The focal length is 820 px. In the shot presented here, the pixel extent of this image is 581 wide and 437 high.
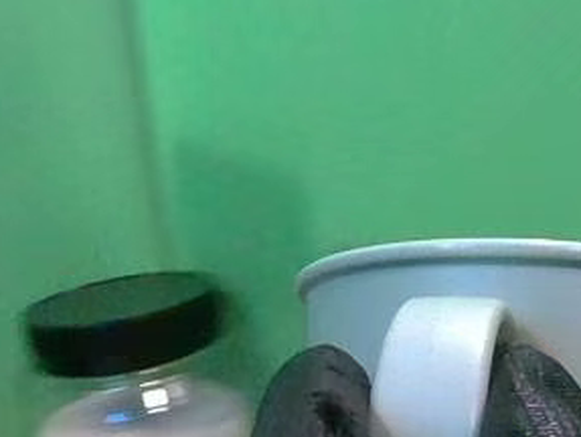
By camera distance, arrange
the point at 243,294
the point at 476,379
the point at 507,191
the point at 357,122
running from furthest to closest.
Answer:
the point at 243,294 → the point at 357,122 → the point at 507,191 → the point at 476,379

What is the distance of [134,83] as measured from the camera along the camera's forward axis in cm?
49.5

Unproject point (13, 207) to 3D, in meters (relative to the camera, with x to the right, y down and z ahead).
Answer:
(-0.152, -0.005, 0.467)

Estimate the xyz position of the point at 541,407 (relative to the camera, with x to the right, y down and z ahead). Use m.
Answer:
(0.024, 0.018, 0.074)

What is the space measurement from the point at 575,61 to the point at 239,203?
0.21m

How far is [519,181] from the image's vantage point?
10.72 inches

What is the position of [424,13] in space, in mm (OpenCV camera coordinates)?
(47, -72, 297)

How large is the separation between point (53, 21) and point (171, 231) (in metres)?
0.13

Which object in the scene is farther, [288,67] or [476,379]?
[288,67]

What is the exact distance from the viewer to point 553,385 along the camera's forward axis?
80 mm

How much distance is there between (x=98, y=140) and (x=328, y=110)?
184mm

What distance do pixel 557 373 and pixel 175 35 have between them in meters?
0.40

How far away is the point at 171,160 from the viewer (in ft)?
1.58

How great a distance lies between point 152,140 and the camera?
1.618ft

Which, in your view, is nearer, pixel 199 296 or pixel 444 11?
pixel 444 11

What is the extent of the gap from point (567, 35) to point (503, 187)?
0.06 metres

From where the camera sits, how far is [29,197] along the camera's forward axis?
47.1 cm

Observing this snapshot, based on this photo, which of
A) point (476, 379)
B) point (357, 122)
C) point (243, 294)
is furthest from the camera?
point (243, 294)

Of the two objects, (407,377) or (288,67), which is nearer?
(407,377)

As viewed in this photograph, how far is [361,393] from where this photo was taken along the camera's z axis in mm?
85

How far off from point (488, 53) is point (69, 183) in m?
0.28

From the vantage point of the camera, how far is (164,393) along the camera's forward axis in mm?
379

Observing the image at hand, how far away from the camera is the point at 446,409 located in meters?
0.08
